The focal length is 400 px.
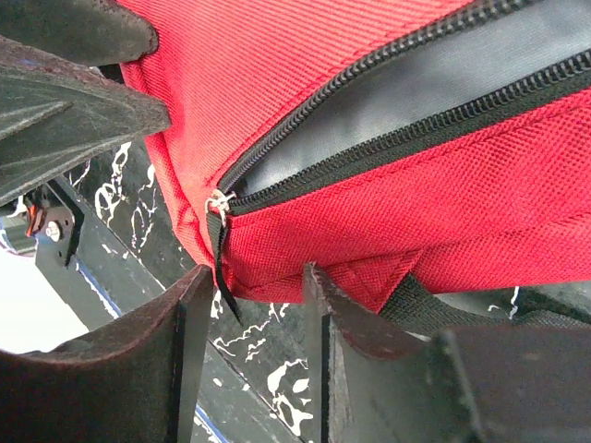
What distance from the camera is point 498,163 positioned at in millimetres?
103

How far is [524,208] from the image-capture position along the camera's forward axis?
0.106 metres

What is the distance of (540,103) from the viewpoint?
0.094 m

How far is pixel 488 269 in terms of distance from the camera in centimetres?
12.5

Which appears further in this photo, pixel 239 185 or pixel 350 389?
pixel 239 185

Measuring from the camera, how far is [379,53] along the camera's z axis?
4.33 inches

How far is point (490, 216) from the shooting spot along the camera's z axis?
11.1 centimetres

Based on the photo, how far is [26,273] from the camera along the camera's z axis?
0.434 metres

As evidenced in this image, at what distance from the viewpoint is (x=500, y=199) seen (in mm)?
107

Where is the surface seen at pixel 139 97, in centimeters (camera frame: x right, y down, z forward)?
(-5.6, -4.4, 14.0)

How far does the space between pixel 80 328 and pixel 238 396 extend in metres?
0.205

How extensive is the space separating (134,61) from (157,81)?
0.052 feet

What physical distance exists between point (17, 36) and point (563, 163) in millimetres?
188

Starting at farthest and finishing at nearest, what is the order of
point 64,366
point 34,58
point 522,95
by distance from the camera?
point 34,58 → point 522,95 → point 64,366

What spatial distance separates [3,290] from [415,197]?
551 mm

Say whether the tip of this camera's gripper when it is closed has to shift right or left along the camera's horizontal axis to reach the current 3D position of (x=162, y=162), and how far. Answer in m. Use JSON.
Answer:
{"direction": "left", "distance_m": 0.044}

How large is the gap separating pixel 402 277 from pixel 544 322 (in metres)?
0.076

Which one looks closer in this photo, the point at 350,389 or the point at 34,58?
the point at 350,389

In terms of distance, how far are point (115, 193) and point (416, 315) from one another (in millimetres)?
260

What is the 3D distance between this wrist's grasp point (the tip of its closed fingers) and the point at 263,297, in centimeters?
1.7

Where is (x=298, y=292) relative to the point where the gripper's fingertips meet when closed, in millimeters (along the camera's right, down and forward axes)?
(16, 8, 8)

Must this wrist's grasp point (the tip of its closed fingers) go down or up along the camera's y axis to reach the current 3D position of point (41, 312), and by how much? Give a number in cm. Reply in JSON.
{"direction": "down", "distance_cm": 8.4}

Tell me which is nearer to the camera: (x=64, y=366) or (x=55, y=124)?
(x=64, y=366)

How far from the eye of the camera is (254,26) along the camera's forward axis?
5.22 inches

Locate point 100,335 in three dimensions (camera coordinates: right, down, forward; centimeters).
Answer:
(-3.9, 2.3, 7.7)

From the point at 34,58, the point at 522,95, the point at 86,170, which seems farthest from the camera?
the point at 86,170

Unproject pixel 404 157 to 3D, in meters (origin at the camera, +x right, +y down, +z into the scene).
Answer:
(0.030, -0.018, 0.112)
